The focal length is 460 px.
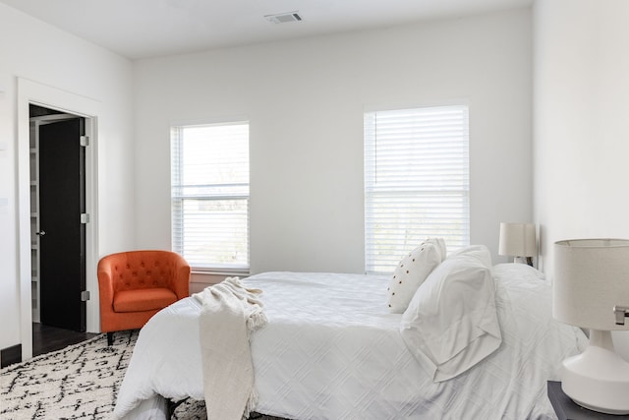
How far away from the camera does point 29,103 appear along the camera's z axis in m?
4.01

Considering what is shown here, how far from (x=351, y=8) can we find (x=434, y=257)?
7.82 ft

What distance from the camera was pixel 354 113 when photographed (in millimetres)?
4430

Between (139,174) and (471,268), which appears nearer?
(471,268)

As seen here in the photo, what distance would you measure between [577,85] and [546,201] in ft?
3.62

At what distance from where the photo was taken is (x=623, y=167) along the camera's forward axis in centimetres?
168

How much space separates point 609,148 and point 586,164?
368 mm

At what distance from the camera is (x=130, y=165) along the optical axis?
16.9 ft

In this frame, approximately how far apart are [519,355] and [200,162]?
3856 mm

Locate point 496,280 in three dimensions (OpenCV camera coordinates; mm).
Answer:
(996, 387, 2506)

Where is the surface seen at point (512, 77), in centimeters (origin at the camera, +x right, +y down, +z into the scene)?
(173, -116, 401)

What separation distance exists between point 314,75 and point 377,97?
70 cm

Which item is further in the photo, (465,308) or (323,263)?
(323,263)

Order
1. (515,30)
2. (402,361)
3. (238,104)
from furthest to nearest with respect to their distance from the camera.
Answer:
1. (238,104)
2. (515,30)
3. (402,361)

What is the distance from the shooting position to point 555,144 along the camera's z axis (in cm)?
293

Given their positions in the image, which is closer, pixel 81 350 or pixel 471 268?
pixel 471 268

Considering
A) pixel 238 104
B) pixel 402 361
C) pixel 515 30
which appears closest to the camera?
pixel 402 361

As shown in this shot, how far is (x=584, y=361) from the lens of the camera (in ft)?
4.80

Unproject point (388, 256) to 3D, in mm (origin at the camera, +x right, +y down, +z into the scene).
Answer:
(705, 439, 4359)

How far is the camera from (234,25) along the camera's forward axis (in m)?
4.27

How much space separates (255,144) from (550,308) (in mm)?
3349

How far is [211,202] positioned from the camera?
4.96m

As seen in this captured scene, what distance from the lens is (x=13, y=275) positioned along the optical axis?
378 centimetres
